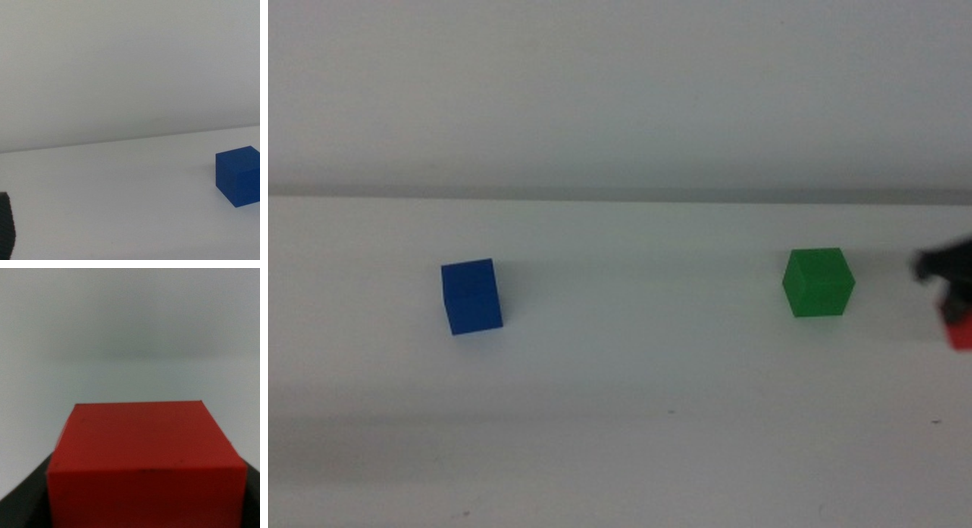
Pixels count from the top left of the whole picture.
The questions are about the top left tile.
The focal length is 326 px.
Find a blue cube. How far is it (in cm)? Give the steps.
Position in the image: (244, 175)
Edges: (238, 148), (251, 203)
Span in pixels = √((251 − 238)² + (203 − 148)²) = 57 px
True span ≈ 7.1 cm
Depth = focal length × true span / span in pixels = 326 × 7.1 / 57 = 40.6 cm
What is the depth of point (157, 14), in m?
0.553
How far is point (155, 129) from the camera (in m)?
0.648
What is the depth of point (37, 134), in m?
0.637
